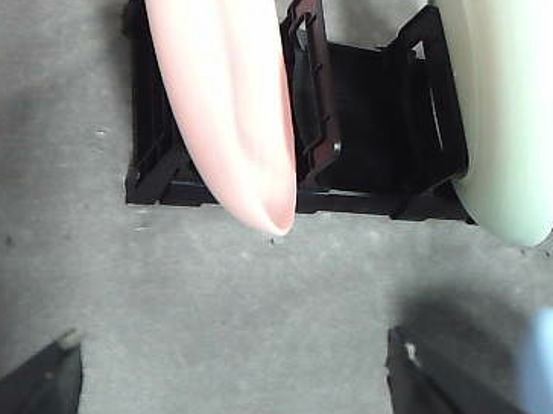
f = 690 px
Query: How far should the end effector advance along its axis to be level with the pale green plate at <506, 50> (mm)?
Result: The pale green plate at <506, 50>: 199 millimeters.
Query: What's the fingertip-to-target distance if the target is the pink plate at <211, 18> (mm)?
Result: About 149 millimeters straight-line.
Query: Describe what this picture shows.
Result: A black rack on a grey surface holds a pink plate-like item and a pale green one upright, with dark gripper fingers at the bottom corners and a blurry light blue object at the right edge.
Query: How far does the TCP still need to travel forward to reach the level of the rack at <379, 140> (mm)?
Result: Roughly 319 millimeters.
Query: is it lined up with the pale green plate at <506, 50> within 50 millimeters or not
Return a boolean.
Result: false
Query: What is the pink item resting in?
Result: a black rack
